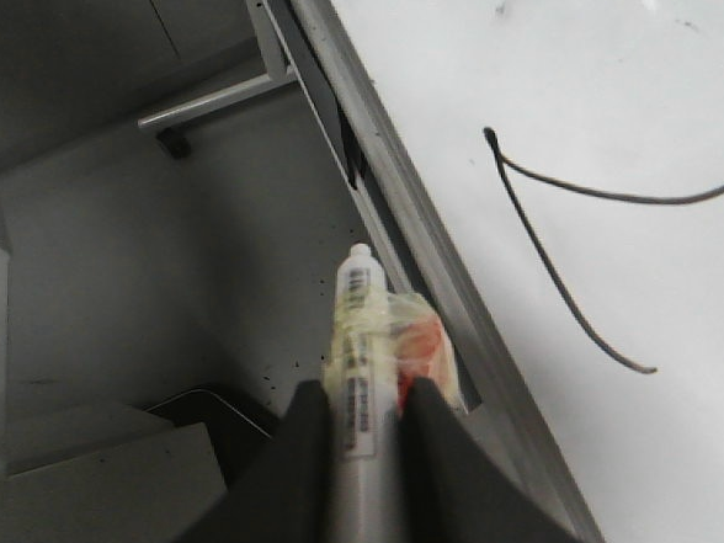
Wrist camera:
**Question:** Please report the distance between the lens and the marker at pixel column 357, row 313.
**Answer:** 13.2 centimetres

**Question:** How far are the marker at pixel column 357, row 313 and the spot at pixel column 505, row 352 from each other?
**Answer:** 12.2 centimetres

**Question:** How far is the spot at pixel column 479, row 355 from where the picture was taken?
**Answer:** 24.2 centimetres

**Question:** Could you estimate how far the spot at pixel column 168, row 240 is from the camera?
**Answer:** 124.7 centimetres

